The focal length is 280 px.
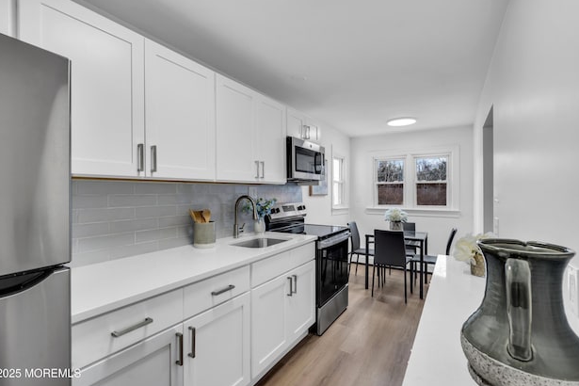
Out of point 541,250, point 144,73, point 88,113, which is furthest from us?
point 144,73

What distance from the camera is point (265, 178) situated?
2.54 m

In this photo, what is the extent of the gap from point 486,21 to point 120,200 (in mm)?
2552

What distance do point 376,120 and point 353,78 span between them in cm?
174

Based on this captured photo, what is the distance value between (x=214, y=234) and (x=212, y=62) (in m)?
1.44

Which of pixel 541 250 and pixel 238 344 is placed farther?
pixel 238 344

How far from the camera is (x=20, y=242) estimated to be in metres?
0.70

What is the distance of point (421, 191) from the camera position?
506cm

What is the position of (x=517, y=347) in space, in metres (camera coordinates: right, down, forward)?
(0.38, 0.26, 0.48)

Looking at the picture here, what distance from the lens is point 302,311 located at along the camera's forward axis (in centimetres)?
246

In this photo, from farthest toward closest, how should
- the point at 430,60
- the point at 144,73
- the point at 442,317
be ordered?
1. the point at 430,60
2. the point at 144,73
3. the point at 442,317

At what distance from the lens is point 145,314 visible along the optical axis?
1222 mm

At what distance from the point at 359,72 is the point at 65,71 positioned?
2272mm

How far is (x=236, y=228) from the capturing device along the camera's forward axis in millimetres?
2514

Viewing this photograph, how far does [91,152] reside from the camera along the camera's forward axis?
134 cm

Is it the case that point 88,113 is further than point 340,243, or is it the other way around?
point 340,243

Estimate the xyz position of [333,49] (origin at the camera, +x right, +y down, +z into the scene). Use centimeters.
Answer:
(33, -109, 213)

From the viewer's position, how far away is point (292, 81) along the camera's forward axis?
2.77 m

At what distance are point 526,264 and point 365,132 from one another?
16.1 ft

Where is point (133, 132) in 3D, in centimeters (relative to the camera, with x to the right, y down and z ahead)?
(-84, -33, 152)

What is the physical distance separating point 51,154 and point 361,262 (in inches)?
200

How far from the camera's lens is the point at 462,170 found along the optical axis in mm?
4656
